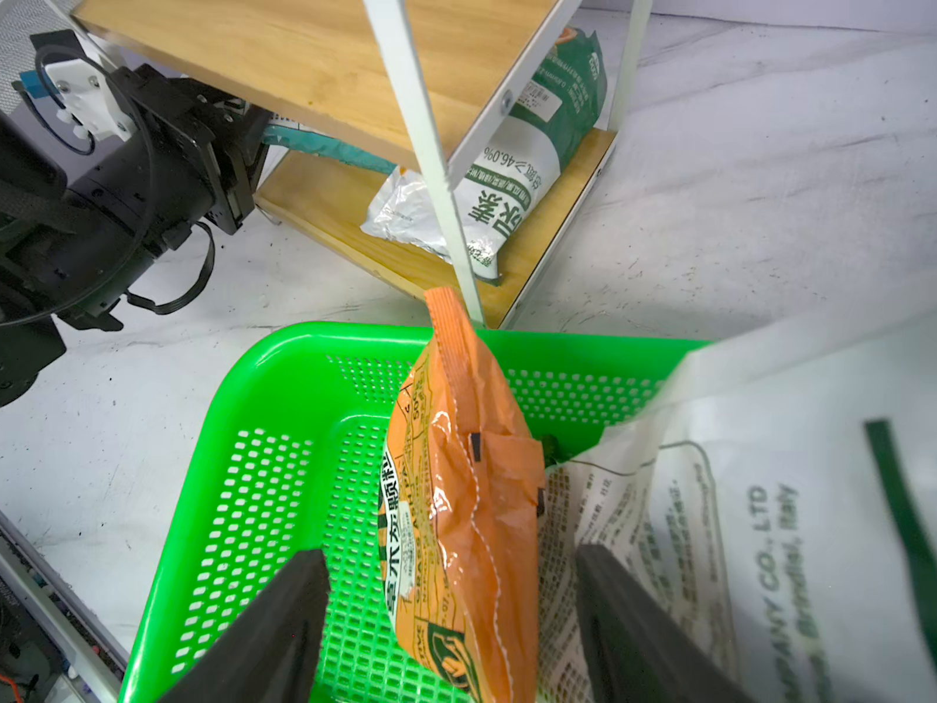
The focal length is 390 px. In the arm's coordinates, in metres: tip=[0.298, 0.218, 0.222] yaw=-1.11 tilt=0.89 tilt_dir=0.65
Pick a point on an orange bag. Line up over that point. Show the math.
Orange bag: at (455, 487)
Going straight down, the gripper lands at: (475, 557)
Gap right in the image ≈ -0.007 m
Gap up in the image ≈ 0.021 m
Image right, in the arm's axes = (cos(yaw), sin(yaw)) = (cos(-1.11), sin(-1.11)) = (0.445, -0.896)
Image up, in the arm's axes = (-sin(yaw), cos(yaw)) = (0.896, 0.445)
Move = gap right · image right + gap up · image up = -0.007 · (0.445, -0.896) + 0.021 · (0.896, 0.445) = (0.016, 0.016) m
New position = tip + move = (0.298, 0.218) + (0.016, 0.016) = (0.314, 0.234) m
Distance to move = √(0.016² + 0.016²) = 0.023 m
Lined up before the move (within 0.02 m)? 0.023 ≥ 0.02, so no
